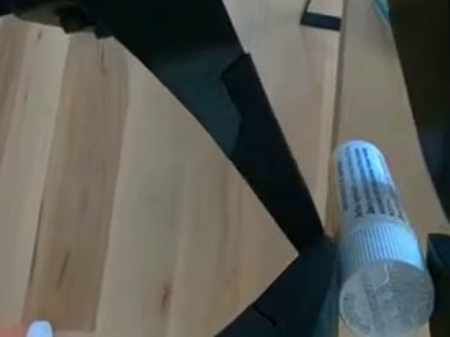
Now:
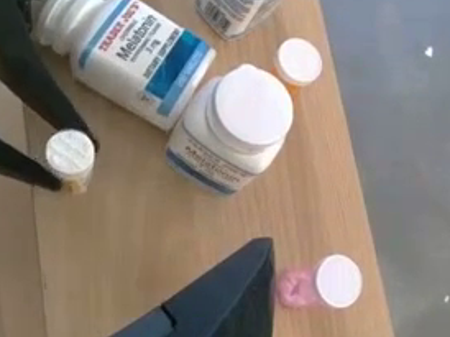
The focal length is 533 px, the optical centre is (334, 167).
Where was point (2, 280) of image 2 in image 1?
[244, 287]
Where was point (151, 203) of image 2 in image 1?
hidden
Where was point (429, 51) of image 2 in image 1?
out of view
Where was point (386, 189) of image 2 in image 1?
out of view
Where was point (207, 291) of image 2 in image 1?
on the gripper
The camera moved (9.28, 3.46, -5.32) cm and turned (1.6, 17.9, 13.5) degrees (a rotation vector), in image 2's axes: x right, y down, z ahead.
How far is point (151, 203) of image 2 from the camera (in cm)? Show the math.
Same point in image 1: hidden, so can't triangulate
Depth by eye ≈ 29.8 cm
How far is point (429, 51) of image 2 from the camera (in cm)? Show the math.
Same point in image 1: out of view, so can't triangulate
Depth by eye ≈ 187.7 cm
